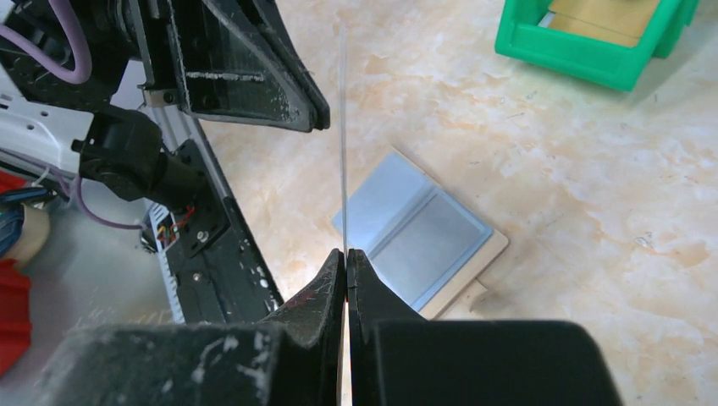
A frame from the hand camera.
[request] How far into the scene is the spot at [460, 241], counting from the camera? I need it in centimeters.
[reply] 30.7 centimeters.
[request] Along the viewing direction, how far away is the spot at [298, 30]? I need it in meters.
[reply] 0.551 meters.
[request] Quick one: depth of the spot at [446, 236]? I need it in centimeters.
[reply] 31.4 centimeters.
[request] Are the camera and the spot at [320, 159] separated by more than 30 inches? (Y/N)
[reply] N.
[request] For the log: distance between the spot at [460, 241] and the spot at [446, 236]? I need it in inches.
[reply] 0.5 inches.
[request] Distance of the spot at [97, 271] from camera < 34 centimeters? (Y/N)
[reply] N.
